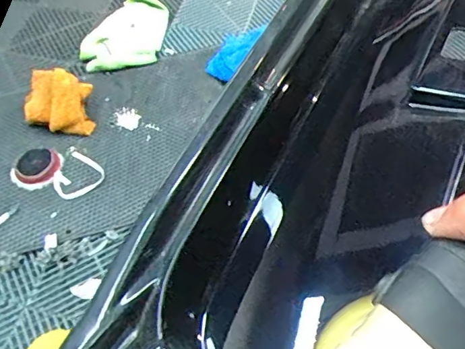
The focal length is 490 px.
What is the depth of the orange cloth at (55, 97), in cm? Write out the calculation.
Edge pixels: (25, 121), (93, 121)
Real size ~ 15.1 cm
Size in the image = 93 - 25 = 68 px
Depth = focal length * real size / size in the image = 490 * 15.1 / 68 = 108.8 cm
